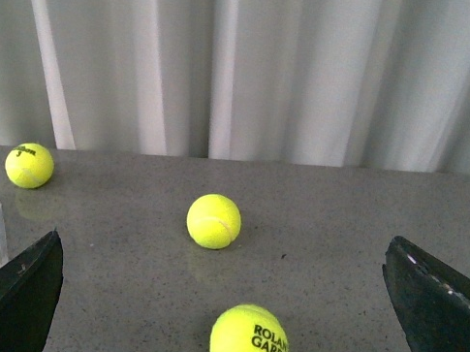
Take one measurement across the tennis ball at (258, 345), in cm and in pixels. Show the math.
Real span: about 6.5 cm
Edge pixels: (209, 345), (288, 345)
Apparent span = 288 - 209 = 79 px
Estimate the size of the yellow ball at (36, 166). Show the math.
Real span: about 6.9 cm
Edge pixels: (5, 166), (53, 166)
Apparent span = 53 - 5 = 48 px
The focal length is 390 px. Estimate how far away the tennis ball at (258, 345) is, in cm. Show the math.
Distance from the camera = focal length * real span / apparent span = 390 * 6.5 / 79 = 32.1 cm
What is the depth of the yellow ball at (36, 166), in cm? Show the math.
Distance from the camera = focal length * real span / apparent span = 390 * 6.9 / 48 = 56.1 cm
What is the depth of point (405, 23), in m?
0.572
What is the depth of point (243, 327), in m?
0.314
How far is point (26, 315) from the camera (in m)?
0.081
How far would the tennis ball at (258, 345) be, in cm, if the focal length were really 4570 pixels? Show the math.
Distance from the camera = focal length * real span / apparent span = 4570 * 6.5 / 79 = 376.0 cm
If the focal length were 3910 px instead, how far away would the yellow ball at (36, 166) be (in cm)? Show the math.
Distance from the camera = focal length * real span / apparent span = 3910 * 6.9 / 48 = 562.1 cm
